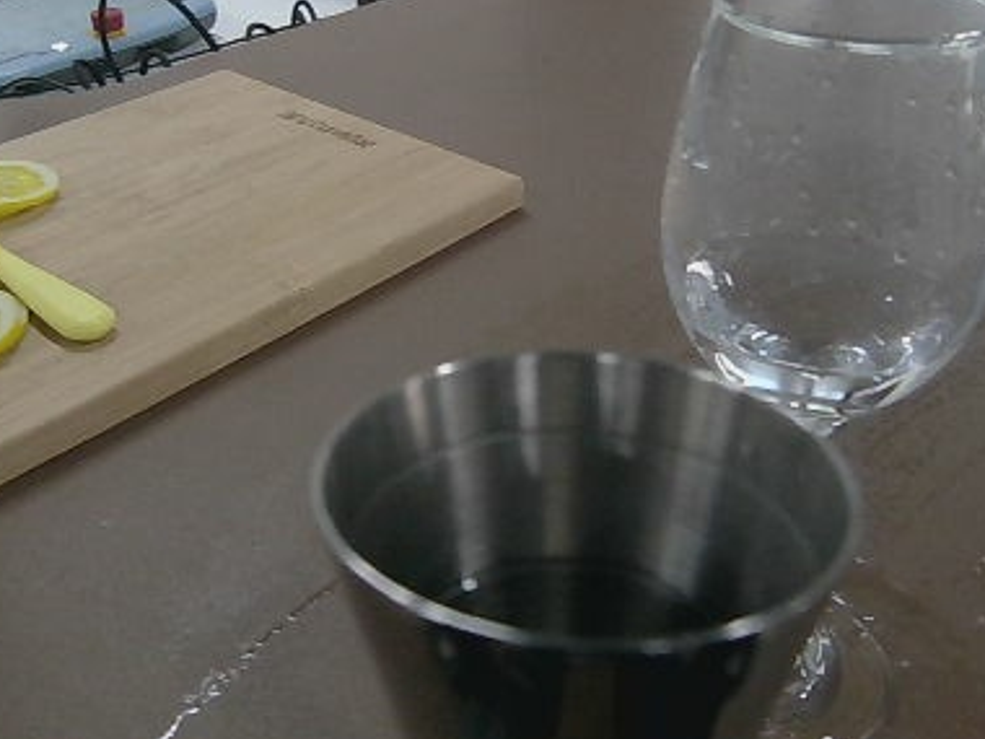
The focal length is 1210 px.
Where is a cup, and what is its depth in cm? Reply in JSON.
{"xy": [589, 545], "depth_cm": 20.7}
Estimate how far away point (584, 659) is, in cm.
15.8
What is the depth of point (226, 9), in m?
1.240
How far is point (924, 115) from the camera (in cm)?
23.8
